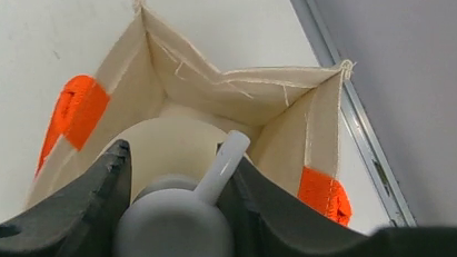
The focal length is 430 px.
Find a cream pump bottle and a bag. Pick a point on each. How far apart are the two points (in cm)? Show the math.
Cream pump bottle: at (175, 256), depth ≈ 9.8 cm
Bag: at (188, 66), depth ≈ 28.2 cm
Offset across the image ≈ 5.6 cm
Depth offset = 28.2 - 9.8 = 18.4 cm
Distance = sqrt(offset across the image^2 + depth offset^2) = sqrt(5.6^2 + 18.4^2) = 19.2 cm
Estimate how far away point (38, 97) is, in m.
0.509
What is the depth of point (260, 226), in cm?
7.8
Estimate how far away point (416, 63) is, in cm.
40.2
